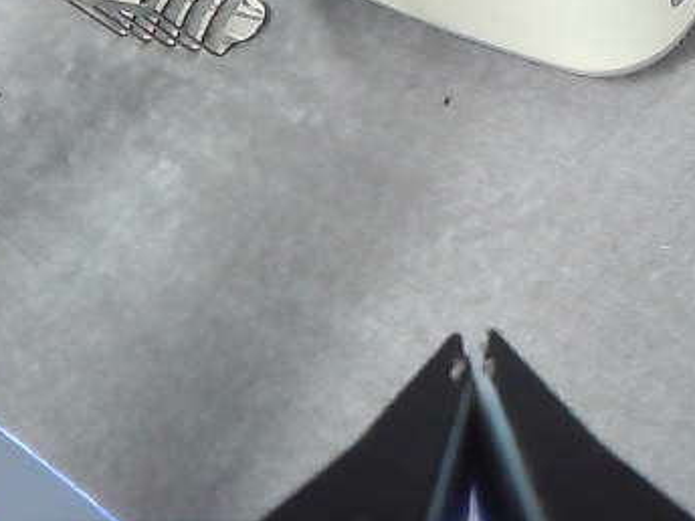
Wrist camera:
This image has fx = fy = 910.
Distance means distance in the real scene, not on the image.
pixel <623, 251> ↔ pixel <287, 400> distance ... 17.2 cm
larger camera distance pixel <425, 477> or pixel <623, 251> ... Pixel <623, 251>
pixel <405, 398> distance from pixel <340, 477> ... 1.9 cm
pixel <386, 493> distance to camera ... 8.8 cm
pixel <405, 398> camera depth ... 10.8 cm
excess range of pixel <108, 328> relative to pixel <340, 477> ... 41.1 cm
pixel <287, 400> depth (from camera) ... 44.6 cm
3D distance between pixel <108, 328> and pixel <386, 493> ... 43.4 cm
